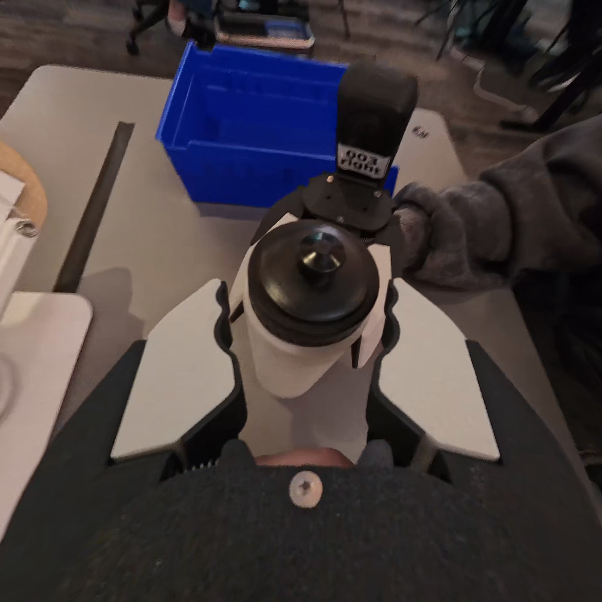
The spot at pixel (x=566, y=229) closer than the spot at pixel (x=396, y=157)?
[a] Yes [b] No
a
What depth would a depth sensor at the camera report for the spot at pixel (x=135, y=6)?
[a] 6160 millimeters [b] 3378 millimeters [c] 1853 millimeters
c
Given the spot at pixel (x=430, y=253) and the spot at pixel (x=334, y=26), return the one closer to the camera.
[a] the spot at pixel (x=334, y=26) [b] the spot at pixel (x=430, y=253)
b
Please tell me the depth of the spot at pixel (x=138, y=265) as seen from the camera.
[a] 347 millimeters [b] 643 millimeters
a
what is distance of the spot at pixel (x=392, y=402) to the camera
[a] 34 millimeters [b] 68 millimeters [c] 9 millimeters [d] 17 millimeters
b
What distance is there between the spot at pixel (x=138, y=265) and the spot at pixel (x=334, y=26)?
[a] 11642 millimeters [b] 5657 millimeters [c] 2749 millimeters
c
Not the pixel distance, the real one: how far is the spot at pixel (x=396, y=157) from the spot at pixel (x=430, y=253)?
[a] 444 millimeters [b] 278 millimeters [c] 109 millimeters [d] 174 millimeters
b
